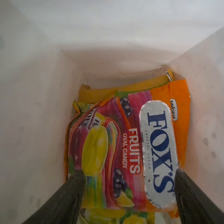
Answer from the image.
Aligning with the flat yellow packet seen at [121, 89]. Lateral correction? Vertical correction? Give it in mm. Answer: left by 7 mm, then up by 31 mm
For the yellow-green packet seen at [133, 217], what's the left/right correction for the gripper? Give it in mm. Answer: right by 7 mm
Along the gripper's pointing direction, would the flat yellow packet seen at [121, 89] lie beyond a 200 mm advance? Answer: no
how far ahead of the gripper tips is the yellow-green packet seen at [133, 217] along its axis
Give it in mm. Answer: 16 mm
